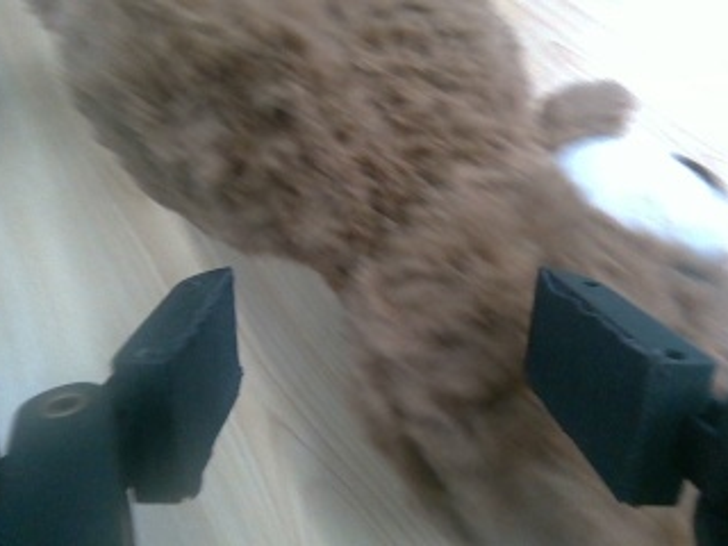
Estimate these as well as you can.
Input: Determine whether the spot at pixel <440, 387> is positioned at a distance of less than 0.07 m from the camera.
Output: Nope.
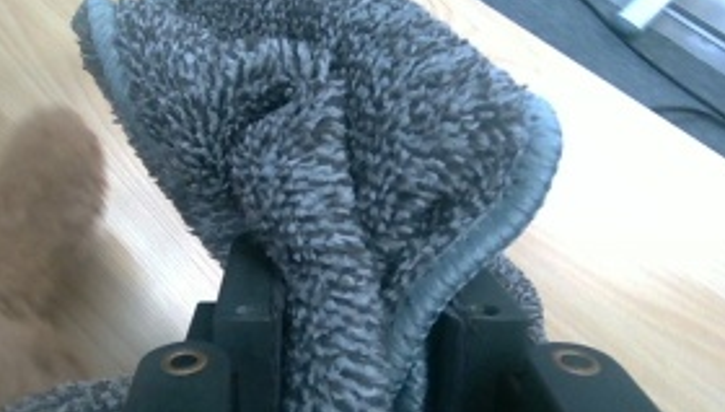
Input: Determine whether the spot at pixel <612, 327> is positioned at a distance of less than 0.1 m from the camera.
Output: Nope.
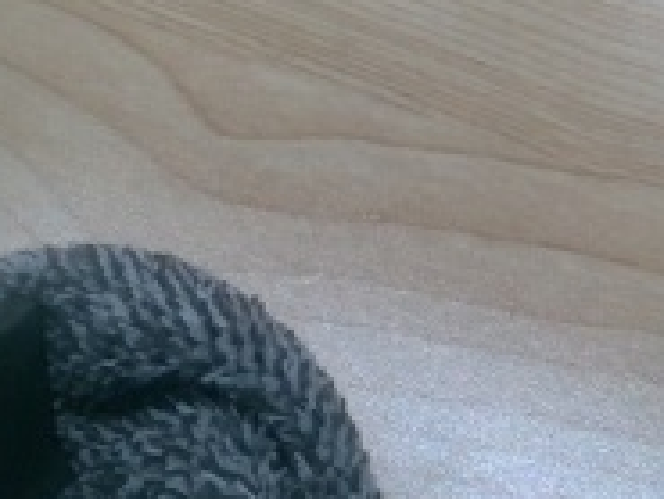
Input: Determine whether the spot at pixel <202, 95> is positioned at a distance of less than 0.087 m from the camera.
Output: Nope.
